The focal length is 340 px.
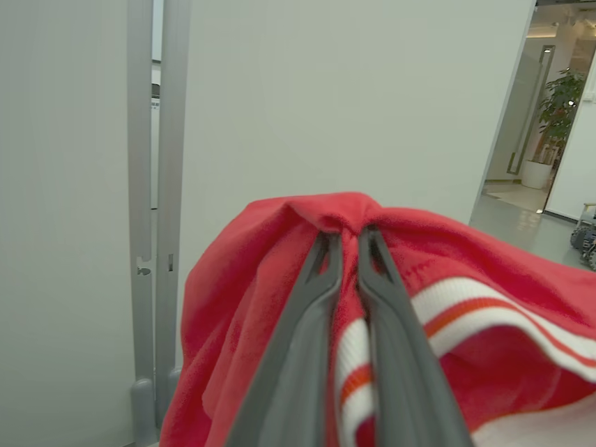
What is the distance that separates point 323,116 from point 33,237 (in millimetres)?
533

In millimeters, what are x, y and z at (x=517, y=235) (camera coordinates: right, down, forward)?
(1898, 105, 2748)

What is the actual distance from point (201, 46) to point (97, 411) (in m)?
0.694

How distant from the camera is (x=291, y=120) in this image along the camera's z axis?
2.206 ft

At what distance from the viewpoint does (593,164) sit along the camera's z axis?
2.962m

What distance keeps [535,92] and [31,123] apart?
15.712 feet

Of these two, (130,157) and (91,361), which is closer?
(130,157)

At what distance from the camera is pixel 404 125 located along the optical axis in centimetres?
83.2

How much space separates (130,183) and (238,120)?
20.7 cm

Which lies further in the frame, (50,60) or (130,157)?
(130,157)

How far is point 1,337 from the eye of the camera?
1.835ft

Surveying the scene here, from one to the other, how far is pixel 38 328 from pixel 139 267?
6.79 inches

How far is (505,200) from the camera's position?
3.824 metres

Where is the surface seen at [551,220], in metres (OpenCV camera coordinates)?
(2.633, -0.025, 3.241)

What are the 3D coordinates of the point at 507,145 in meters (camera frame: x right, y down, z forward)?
(2.646, -0.989, 3.994)

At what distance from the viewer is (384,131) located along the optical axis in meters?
0.806

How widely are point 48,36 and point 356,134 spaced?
1.816ft

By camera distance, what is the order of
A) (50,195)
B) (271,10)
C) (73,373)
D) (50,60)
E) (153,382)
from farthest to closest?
1. (153,382)
2. (73,373)
3. (271,10)
4. (50,195)
5. (50,60)

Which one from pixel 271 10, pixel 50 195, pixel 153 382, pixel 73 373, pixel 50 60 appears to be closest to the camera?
pixel 50 60

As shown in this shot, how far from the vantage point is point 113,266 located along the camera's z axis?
608 millimetres

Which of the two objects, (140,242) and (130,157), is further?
(140,242)

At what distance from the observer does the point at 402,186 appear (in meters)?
0.912

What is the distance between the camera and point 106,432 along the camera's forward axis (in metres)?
0.714
